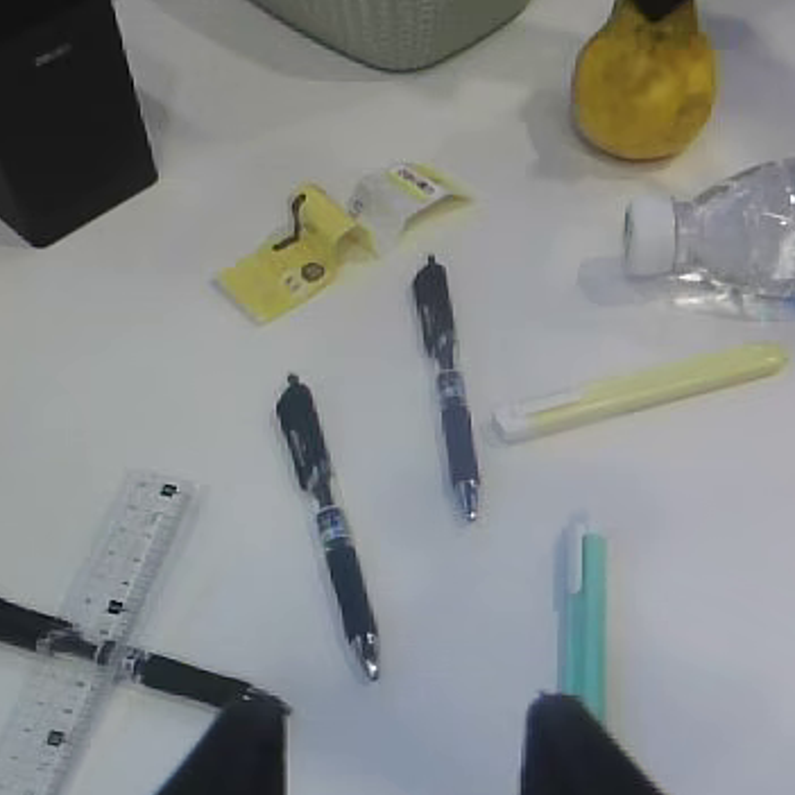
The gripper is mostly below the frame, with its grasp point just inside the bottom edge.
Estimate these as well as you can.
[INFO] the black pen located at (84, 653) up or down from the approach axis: down
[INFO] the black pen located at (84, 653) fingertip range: 303 millimetres
